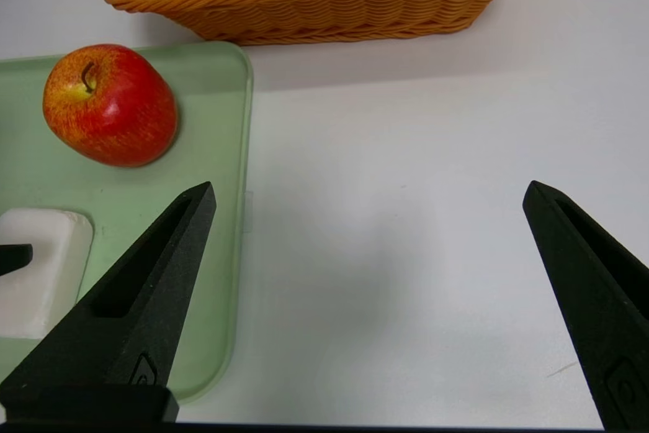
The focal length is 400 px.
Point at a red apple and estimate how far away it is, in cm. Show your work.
Pixel: (110, 103)
Edge pixels: (79, 152), (145, 59)
Span in the image = √((145 - 79)² + (152 - 59)²) = 114 px
Physical span ≈ 7.4 cm
Distance = focal length · physical span / span in the image = 400 · 7.4 / 114 = 26.0 cm
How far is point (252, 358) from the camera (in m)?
0.253
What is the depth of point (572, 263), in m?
0.091
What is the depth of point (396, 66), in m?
0.310
